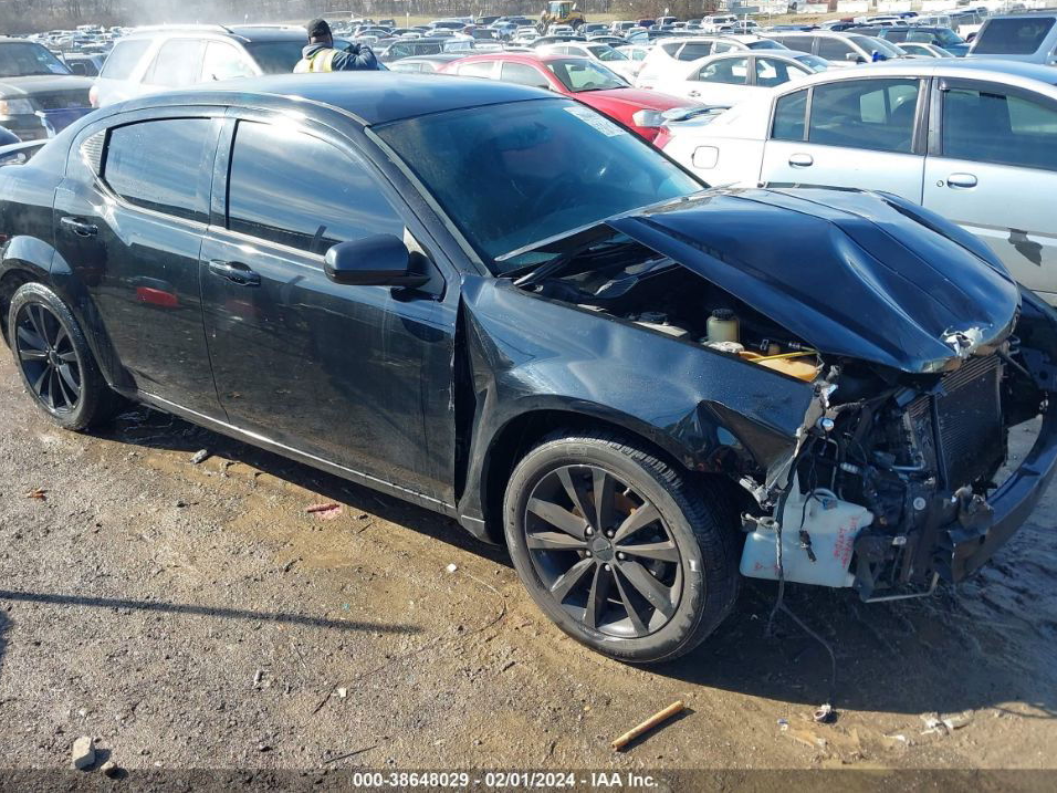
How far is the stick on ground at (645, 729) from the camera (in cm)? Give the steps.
Endpoints: (613, 749), (685, 703)
Real size: about 25.7 cm
Apparent size = sqrt((685 - 613)^2 + (749 - 703)^2) = 85 px
Focal length: about 960 px
Distance = focal length * real size / apparent size = 960 * 25.7 / 85 = 290.3 cm
